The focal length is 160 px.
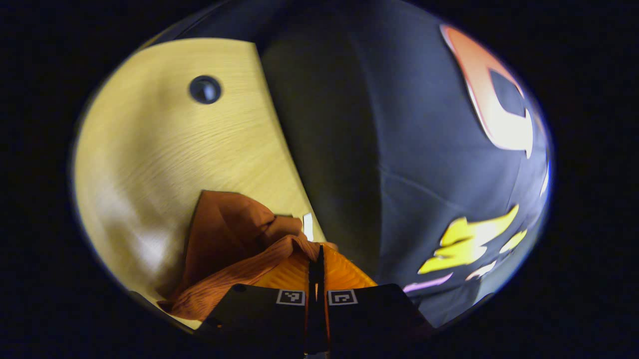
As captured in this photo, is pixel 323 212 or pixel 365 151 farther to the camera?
pixel 323 212

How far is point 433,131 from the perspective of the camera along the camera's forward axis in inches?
6.65

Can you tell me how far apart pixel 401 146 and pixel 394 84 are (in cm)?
10.2

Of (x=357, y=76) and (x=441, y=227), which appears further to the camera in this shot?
(x=441, y=227)

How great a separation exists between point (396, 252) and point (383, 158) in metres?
0.319

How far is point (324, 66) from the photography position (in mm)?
169

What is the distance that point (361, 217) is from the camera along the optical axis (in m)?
0.327

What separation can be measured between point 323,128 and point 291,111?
0.072m

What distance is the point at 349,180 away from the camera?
0.281 meters

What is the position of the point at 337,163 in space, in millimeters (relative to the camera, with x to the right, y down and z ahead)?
(32, -36, 272)

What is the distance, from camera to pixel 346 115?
207 mm

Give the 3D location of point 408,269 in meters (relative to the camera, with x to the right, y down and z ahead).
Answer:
(0.320, 0.358, 0.426)

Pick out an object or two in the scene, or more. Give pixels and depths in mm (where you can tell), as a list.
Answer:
- round black grommet [204,89]
- small white tag [308,225]
- dark booth wall [409,149]: 200 mm
- pale wooden table [150,149]
- orange-brown ribbed garment [224,244]

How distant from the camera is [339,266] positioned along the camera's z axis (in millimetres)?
103

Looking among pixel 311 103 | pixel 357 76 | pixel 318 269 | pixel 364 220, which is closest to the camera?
pixel 318 269

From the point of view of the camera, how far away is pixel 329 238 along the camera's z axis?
1.624 feet

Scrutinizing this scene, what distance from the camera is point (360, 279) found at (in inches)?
3.26

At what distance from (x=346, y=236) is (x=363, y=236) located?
6.2 cm
